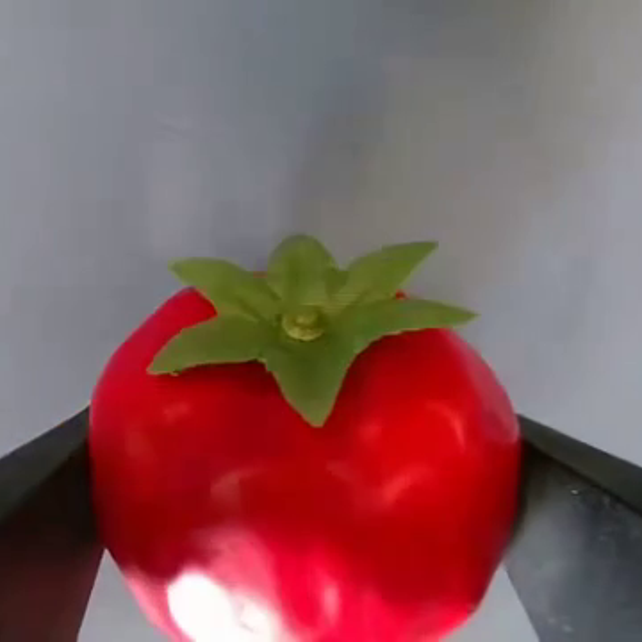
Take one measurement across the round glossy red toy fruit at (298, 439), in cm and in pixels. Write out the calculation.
Physical span ~ 6.2 cm
Endpoints: (90, 439), (518, 439)
Span in the image = 518 - 90 = 428 px
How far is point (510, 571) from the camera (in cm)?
9.1
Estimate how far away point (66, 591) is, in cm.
8.1
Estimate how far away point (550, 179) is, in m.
0.131
